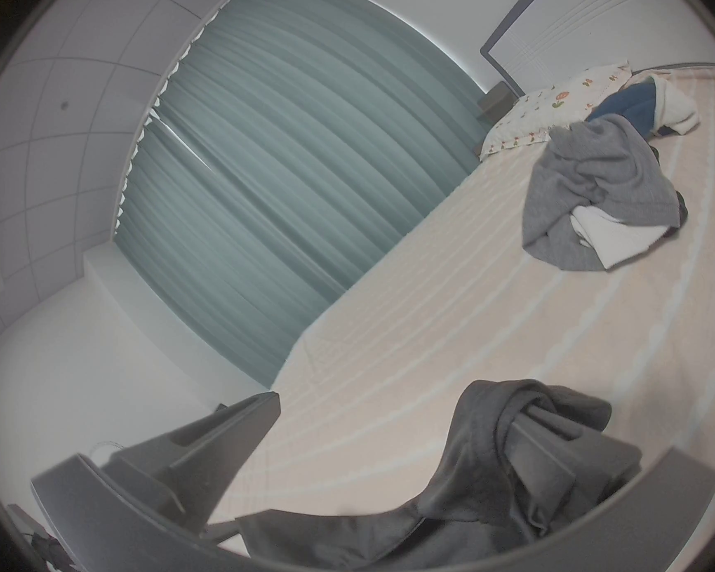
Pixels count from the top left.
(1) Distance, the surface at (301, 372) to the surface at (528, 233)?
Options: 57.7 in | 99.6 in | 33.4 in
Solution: 33.4 in
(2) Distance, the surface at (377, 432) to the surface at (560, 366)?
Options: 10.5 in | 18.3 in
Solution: 10.5 in
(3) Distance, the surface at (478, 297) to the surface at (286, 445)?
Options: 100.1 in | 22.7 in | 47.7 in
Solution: 22.7 in
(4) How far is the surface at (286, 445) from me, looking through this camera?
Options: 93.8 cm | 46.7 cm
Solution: 46.7 cm
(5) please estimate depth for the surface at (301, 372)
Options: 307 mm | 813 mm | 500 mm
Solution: 813 mm
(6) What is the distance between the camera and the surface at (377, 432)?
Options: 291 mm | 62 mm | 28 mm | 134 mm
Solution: 291 mm
